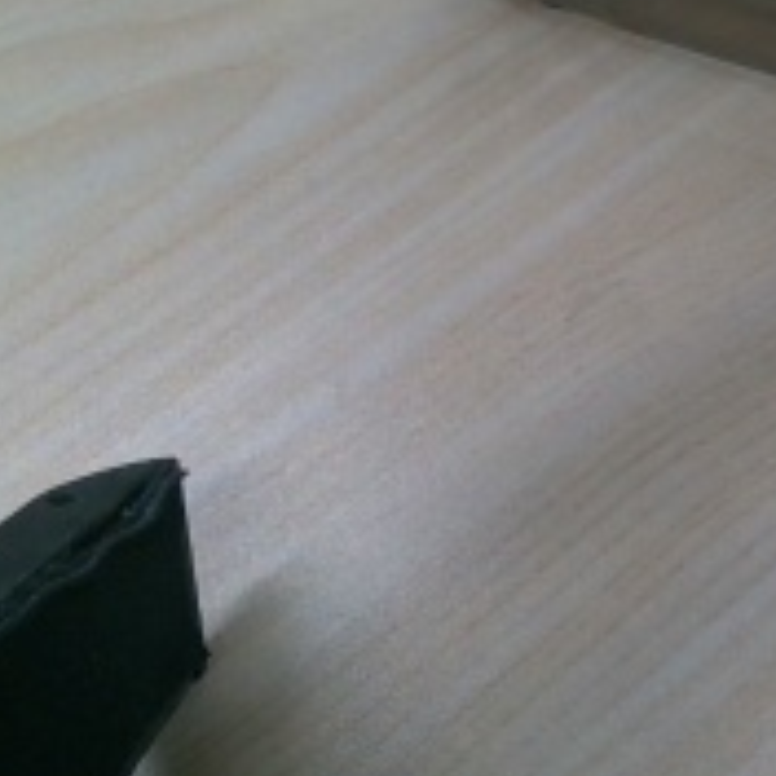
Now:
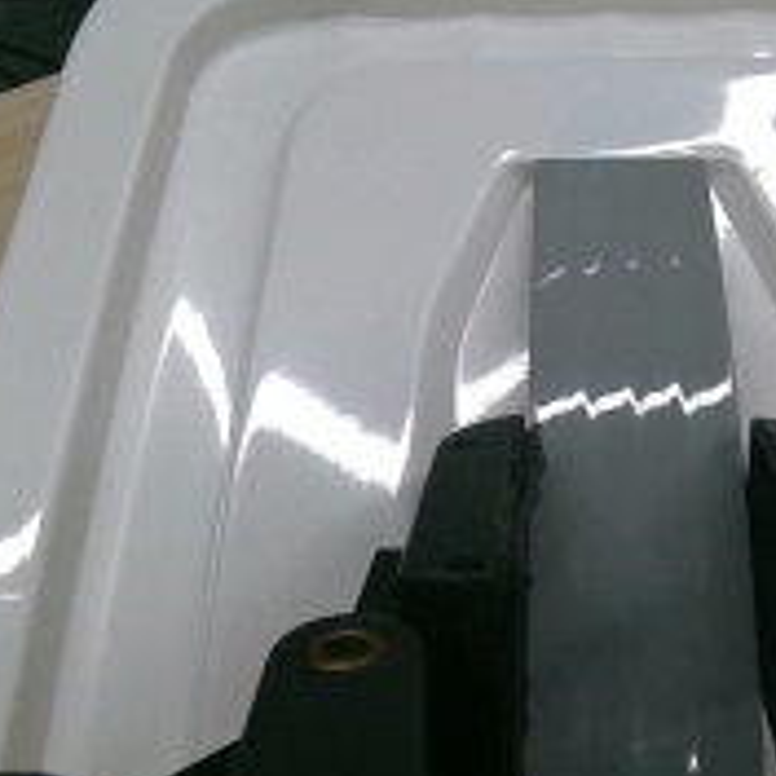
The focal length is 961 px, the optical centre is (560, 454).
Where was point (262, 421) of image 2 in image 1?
out of view
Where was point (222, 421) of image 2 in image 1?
out of view
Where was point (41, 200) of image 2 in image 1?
out of view
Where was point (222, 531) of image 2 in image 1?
out of view
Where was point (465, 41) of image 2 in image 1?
out of view
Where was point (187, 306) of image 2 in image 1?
out of view
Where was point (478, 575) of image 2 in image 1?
on the gripper
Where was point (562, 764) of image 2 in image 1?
out of view
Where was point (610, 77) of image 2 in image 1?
out of view
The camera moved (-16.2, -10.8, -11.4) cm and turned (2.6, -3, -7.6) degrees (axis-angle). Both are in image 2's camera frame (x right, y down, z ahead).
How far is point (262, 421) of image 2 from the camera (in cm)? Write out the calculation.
Same point in image 1: out of view, so can't triangulate
Estimated depth ≈ 12.0 cm
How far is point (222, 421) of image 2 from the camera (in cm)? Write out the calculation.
Same point in image 1: out of view, so can't triangulate
Estimated depth ≈ 12.0 cm
